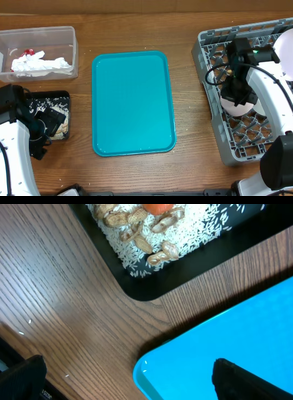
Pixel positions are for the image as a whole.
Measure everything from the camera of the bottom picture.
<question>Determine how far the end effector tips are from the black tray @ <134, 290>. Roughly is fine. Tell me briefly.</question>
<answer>Roughly 10 centimeters.</answer>
